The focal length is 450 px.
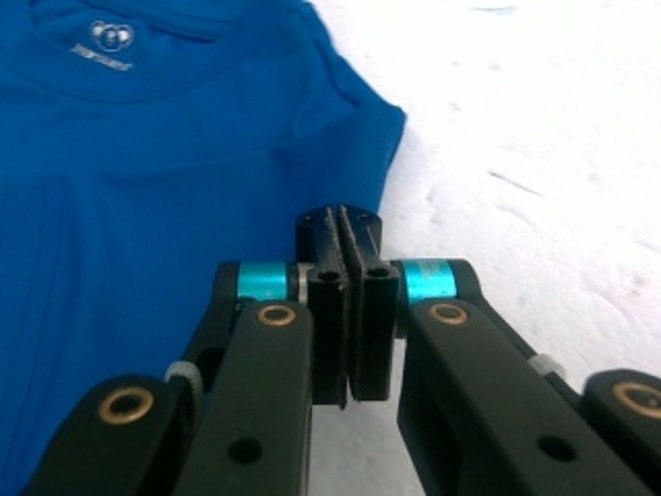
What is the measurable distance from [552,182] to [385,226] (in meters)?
0.05

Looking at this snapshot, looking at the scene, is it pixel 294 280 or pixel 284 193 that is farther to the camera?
pixel 284 193

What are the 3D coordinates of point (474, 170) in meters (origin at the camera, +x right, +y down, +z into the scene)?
(0.041, -0.023, 0.135)

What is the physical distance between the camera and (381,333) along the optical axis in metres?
0.09

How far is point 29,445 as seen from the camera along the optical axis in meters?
0.10

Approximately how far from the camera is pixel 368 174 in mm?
125

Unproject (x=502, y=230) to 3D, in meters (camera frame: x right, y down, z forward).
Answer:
(0.046, -0.005, 0.126)

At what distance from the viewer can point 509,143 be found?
0.455ft

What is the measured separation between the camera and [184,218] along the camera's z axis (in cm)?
12.7

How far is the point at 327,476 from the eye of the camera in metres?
0.10

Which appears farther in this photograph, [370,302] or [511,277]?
[511,277]

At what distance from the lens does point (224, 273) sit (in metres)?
0.09

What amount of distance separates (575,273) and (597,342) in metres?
0.02

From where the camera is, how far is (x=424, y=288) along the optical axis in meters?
0.09

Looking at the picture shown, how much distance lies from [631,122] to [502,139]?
3.7 cm

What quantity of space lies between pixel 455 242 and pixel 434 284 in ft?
0.14

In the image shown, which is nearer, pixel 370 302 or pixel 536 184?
pixel 370 302
